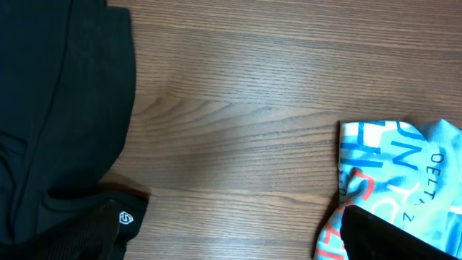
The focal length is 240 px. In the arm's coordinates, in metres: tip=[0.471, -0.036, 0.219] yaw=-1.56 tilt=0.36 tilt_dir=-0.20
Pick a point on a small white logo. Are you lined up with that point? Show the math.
Small white logo: at (125, 219)
Where the gripper would land: (217, 138)
Error right in the picture ≈ -0.121 m
Error up in the picture ≈ -0.107 m
Picture right, in the arm's axes = (cos(yaw), sin(yaw)) = (cos(-1.56), sin(-1.56)) = (0.011, -1.000)
Picture up, in the arm's axes = (-sin(yaw), cos(yaw)) = (1.000, 0.011)
Move = error right · picture right + error up · picture up = -0.121 · (0.011, -1.000) + (-0.107) · (1.000, 0.011) = (-0.108, 0.120) m
Goal = tip + move = (0.471, -0.036) + (-0.108, 0.120) = (0.363, 0.084) m
Length of the move = √((-0.108)² + 0.120²) = 0.161 m
Lined up (within 0.02 m)? 0.161 ≥ 0.02, so no
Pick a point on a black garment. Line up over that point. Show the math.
Black garment: at (68, 53)
Where the gripper would land: (217, 138)
Error right in the picture ≈ -0.182 m
Error up in the picture ≈ 0.105 m
Picture right, in the arm's axes = (cos(yaw), sin(yaw)) = (cos(-1.56), sin(-1.56)) = (0.011, -1.000)
Picture up, in the arm's axes = (-sin(yaw), cos(yaw)) = (1.000, 0.011)
Move = error right · picture right + error up · picture up = -0.182 · (0.011, -1.000) + 0.105 · (1.000, 0.011) = (0.103, 0.183) m
Goal = tip + move = (0.471, -0.036) + (0.103, 0.183) = (0.574, 0.147) m
Length of the move = √(0.103² + 0.183²) = 0.210 m
Lined up already (within 0.02 m)? 0.210 ≥ 0.02, so no
